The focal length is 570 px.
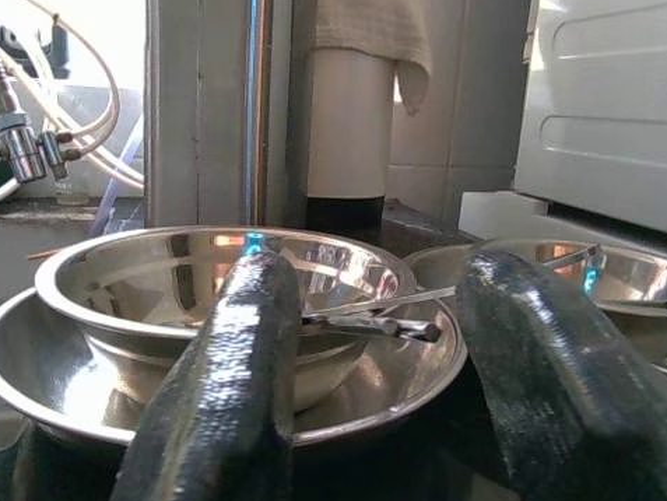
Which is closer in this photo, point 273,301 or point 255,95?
point 273,301

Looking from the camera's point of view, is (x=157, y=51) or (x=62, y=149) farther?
(x=62, y=149)

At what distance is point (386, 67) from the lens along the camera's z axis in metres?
0.528

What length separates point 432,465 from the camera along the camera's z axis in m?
0.203

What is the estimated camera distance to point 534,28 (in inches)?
22.30

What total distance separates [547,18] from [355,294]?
1.384ft

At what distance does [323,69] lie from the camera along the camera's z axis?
19.80 inches

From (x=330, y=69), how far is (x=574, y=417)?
479 mm

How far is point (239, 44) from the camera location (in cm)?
36.2

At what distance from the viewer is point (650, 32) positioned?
42.9 centimetres

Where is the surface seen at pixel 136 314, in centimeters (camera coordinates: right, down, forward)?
(-8.7, 2.8, 24.3)

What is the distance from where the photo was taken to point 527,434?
7.4cm

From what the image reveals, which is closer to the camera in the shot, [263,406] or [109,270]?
[263,406]

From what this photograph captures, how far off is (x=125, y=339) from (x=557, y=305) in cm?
14.2

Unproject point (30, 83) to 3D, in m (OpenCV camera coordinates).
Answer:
(-0.286, -0.157, 0.507)

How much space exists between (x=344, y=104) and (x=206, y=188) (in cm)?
19.2

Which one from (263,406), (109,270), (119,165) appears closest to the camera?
(263,406)

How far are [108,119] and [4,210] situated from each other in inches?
6.42

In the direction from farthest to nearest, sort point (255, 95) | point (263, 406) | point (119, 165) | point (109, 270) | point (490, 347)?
point (119, 165), point (255, 95), point (109, 270), point (490, 347), point (263, 406)

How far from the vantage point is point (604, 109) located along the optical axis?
18.59 inches

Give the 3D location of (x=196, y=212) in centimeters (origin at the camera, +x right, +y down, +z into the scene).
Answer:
(-9.7, -2.8, 38.8)

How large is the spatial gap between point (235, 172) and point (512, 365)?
12.70 inches

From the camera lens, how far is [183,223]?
392mm
